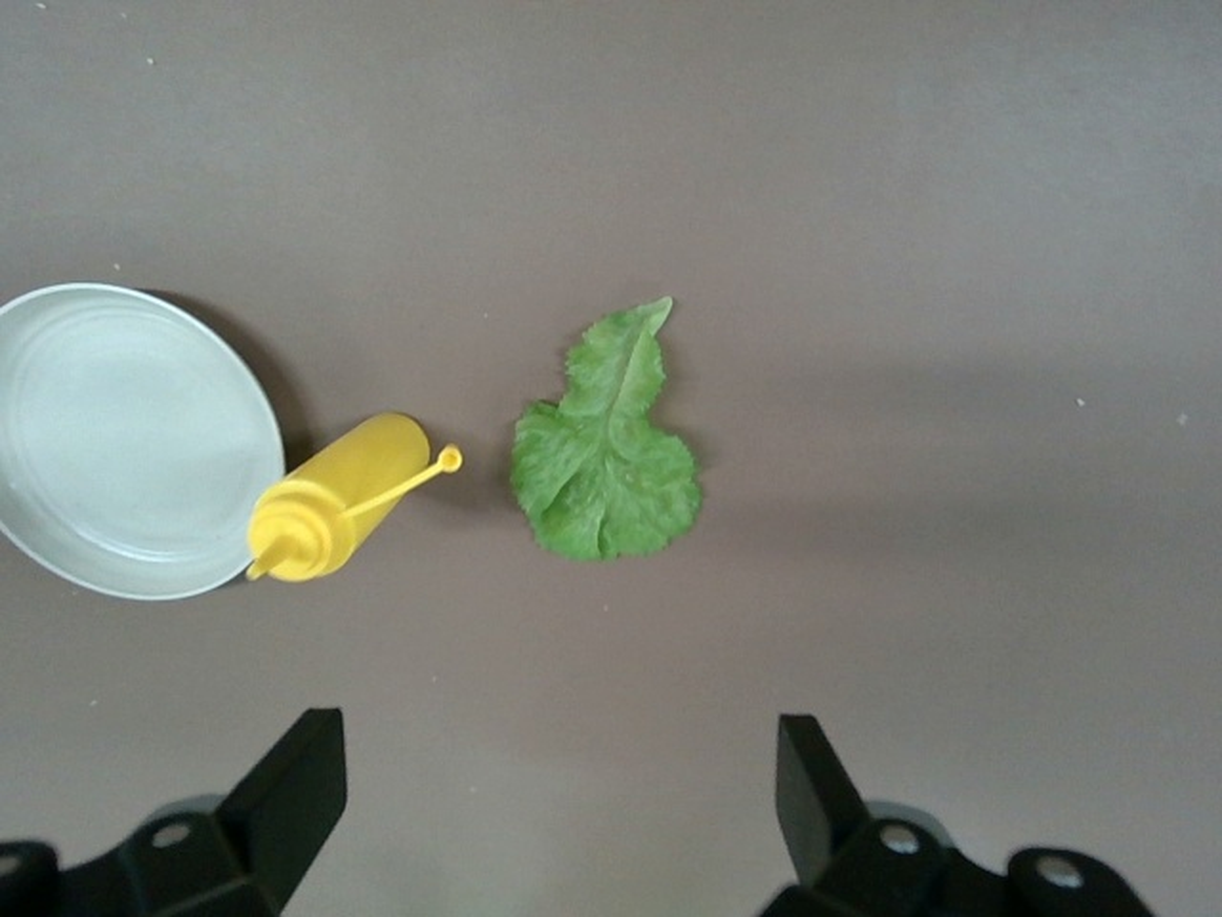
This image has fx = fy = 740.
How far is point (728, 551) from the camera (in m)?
0.480
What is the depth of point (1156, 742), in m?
0.517
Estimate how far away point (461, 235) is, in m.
0.424
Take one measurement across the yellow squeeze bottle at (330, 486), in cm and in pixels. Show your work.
True size ~ 4.5 cm
Edges: (308, 460), (369, 533)
Size in the image = sqrt((369 - 308)**2 + (533 - 460)**2) = 95 px
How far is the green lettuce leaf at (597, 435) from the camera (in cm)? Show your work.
True size ~ 14.0 cm
Edges: (583, 336), (616, 555)
Size in the image = sqrt((616 - 583)**2 + (555 - 336)**2) = 221 px
Depth = focal length * true size / size in the image = 740 * 14.0 / 221 = 46.9 cm
